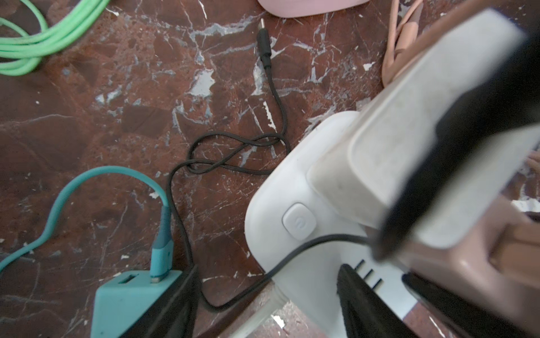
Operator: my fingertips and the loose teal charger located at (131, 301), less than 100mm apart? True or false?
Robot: True
